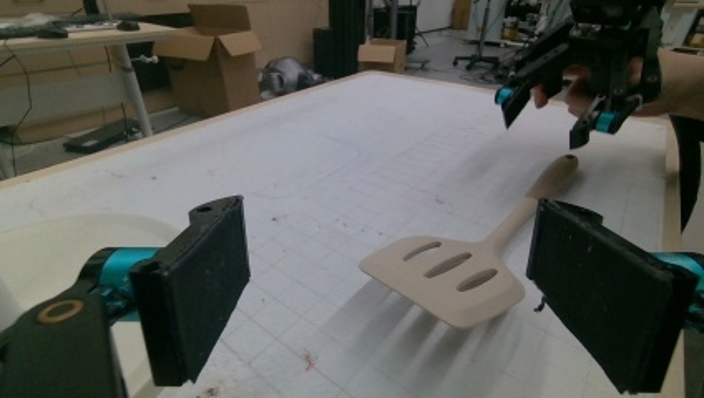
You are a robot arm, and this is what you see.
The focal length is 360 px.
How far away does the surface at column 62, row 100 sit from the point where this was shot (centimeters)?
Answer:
160.8 cm
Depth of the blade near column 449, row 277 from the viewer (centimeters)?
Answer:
19.5 cm
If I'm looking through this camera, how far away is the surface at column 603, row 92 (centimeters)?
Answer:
29.3 cm
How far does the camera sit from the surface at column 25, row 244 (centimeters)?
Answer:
25.5 cm
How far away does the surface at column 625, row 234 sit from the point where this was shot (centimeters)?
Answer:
28.7 cm
